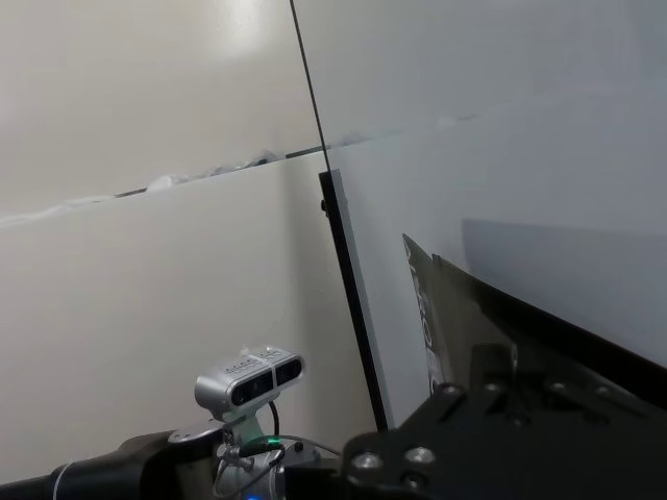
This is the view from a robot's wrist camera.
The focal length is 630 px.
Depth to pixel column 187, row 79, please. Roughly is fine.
Approx. 120 cm

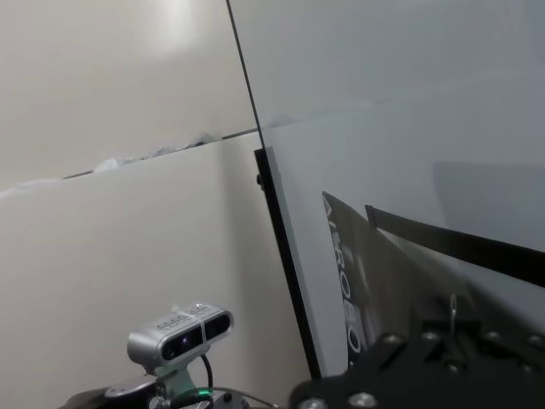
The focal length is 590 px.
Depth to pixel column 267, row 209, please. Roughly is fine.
Approx. 114 cm

